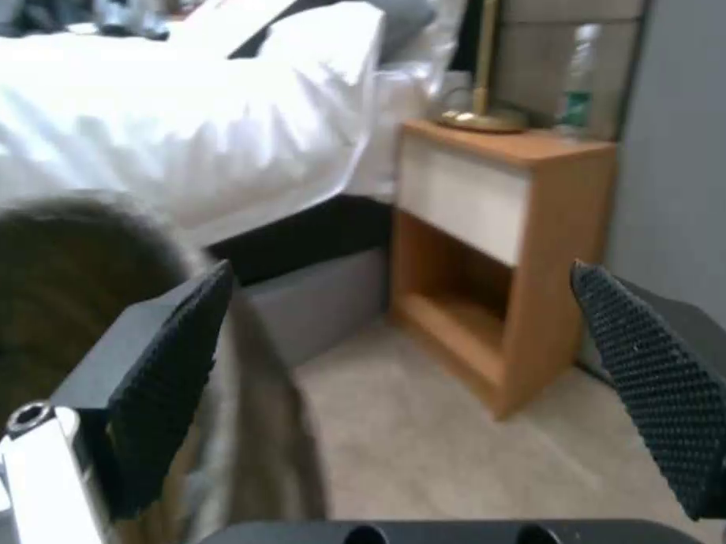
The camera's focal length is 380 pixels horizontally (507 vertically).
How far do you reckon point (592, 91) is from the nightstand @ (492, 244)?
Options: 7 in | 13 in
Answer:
13 in
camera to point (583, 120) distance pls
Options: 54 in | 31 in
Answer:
31 in
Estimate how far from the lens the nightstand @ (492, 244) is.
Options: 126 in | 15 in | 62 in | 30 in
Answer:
30 in
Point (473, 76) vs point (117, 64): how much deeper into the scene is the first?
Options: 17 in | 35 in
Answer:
17 in
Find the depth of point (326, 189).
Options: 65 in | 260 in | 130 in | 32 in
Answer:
32 in
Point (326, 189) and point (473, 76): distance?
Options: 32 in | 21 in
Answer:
21 in
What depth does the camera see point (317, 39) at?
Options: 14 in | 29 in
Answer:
29 in
